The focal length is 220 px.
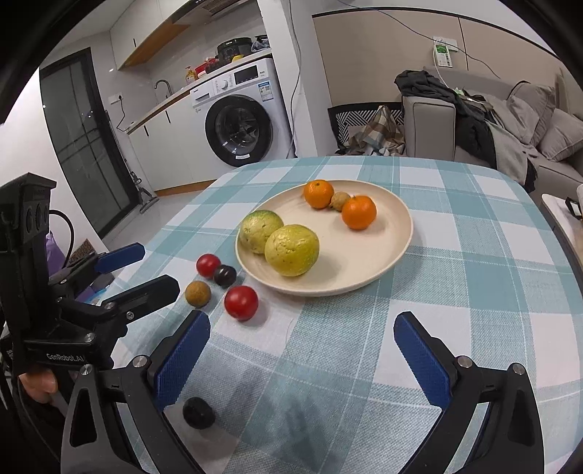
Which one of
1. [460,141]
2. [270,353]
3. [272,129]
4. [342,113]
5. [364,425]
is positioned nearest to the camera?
[364,425]

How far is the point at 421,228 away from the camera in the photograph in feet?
0.780

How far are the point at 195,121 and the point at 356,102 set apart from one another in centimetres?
114.8

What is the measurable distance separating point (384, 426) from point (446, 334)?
0.086 metres

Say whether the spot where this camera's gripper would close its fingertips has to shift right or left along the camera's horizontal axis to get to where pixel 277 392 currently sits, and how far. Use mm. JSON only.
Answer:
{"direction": "left", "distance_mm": 19}

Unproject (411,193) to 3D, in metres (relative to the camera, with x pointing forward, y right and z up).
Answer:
(0.296, 0.162, 0.089)

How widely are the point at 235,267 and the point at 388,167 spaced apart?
320mm

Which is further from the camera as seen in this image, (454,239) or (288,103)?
(288,103)

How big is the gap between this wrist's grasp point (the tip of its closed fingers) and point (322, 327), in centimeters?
5.7

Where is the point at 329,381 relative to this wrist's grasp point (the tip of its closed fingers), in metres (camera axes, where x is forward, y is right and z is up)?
(0.013, 0.019, -0.056)

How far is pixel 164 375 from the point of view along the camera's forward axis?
0.060m

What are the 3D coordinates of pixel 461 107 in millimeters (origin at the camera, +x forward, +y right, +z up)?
(577, 638, 580)

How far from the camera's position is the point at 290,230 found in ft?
0.649

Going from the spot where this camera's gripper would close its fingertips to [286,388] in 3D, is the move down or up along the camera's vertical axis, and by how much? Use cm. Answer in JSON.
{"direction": "down", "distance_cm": 6.3}

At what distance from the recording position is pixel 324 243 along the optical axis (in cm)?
24.7

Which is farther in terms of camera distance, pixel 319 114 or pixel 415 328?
pixel 319 114

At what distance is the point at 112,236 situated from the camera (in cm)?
166.2

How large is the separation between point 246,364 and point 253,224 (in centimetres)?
13.5

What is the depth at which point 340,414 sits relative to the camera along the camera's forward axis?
12.2 cm

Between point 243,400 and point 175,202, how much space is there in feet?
6.785

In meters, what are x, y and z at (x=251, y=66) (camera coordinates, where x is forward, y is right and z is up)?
(0.854, -0.264, 0.981)

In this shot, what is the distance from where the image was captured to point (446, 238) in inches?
8.54

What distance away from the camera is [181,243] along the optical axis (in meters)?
0.327

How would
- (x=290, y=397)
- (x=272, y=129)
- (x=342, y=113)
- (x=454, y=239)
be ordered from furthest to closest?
1. (x=342, y=113)
2. (x=272, y=129)
3. (x=454, y=239)
4. (x=290, y=397)

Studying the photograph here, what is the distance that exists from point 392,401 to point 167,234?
41.9cm

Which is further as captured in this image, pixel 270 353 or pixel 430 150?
pixel 430 150

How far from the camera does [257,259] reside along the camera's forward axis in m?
0.244
